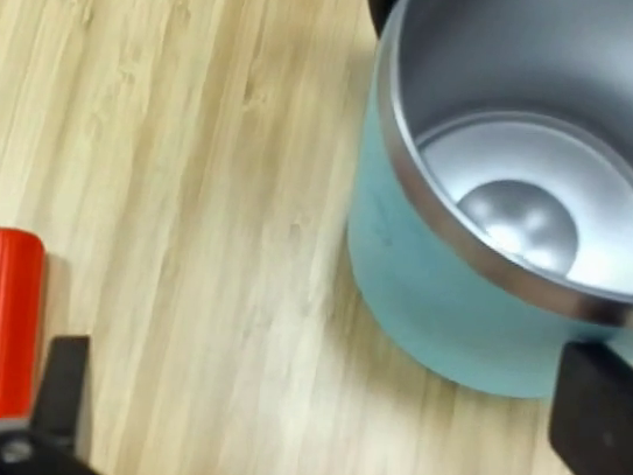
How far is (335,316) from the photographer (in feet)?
0.816

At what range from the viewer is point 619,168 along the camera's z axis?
0.740ft

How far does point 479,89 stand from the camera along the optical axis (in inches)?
8.64

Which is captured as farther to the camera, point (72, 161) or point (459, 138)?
point (72, 161)

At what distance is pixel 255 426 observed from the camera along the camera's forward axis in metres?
0.240

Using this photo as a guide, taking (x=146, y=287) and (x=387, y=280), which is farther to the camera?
(x=146, y=287)

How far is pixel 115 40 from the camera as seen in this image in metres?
0.274

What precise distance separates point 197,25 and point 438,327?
14.0 centimetres

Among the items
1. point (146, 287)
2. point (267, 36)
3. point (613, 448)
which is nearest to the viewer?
point (613, 448)

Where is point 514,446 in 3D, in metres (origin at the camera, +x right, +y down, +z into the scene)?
(0.052, 0.056, 0.239)

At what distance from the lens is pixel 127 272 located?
251 mm

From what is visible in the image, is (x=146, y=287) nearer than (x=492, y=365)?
No

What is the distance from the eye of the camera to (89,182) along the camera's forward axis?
0.260 metres

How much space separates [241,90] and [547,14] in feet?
0.330

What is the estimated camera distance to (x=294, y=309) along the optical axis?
24.9 cm

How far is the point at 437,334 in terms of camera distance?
190 mm

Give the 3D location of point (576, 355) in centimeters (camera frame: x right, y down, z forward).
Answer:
(4.5, 2.1, 16.2)

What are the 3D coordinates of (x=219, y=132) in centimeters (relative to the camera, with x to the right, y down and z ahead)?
(-3.0, -3.3, 26.5)

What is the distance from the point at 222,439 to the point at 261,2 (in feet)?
0.452

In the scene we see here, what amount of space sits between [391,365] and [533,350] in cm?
7.4

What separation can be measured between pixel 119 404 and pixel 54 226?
0.059 metres

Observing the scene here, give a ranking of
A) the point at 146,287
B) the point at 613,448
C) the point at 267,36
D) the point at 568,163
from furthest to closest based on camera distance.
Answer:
the point at 267,36, the point at 146,287, the point at 568,163, the point at 613,448

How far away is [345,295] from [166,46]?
0.099 m
